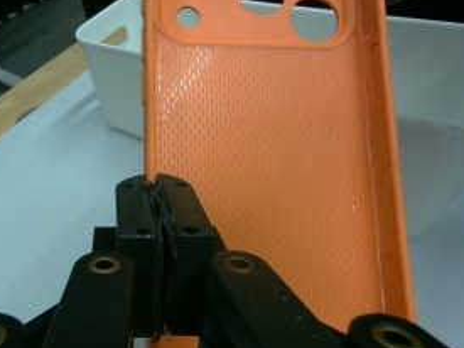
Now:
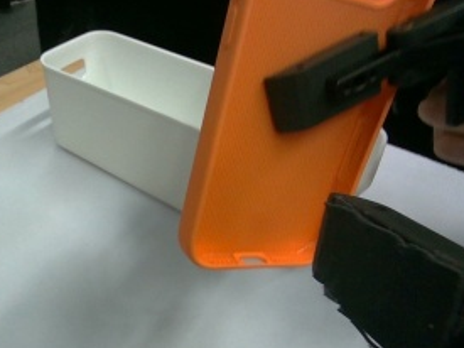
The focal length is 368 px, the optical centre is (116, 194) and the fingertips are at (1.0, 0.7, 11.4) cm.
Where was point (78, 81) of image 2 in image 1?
[120, 51]
